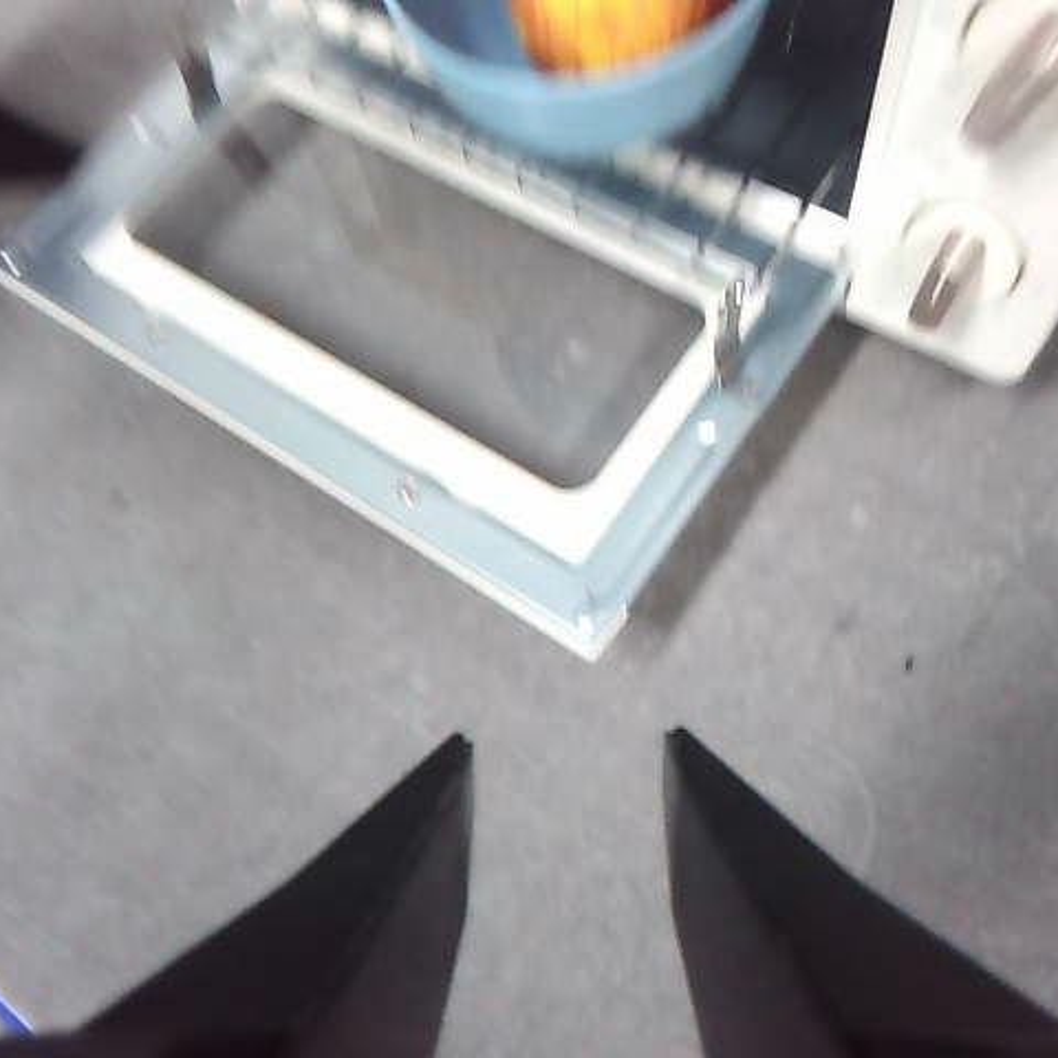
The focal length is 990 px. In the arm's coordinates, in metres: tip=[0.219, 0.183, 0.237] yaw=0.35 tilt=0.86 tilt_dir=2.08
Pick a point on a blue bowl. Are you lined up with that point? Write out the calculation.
Blue bowl: at (569, 120)
Going straight down, the gripper lands at: (676, 935)
Error right in the picture ≈ -0.016 m
Error up in the picture ≈ 0.216 m
Picture right, in the arm's axes = (cos(yaw), sin(yaw)) = (cos(0.35), sin(0.35)) = (0.939, 0.343)
Picture up, in the arm's axes = (-sin(yaw), cos(yaw)) = (-0.343, 0.939)
Move = error right · picture right + error up · picture up = -0.016 · (0.939, 0.343) + 0.216 · (-0.343, 0.939) = (-0.089, 0.197) m
New position = tip + move = (0.219, 0.183) + (-0.089, 0.197) = (0.130, 0.380) m
Distance to move = √((-0.089)² + 0.197²) = 0.216 m
Lined up (within 0.02 m)? 0.216 ≥ 0.02, so no
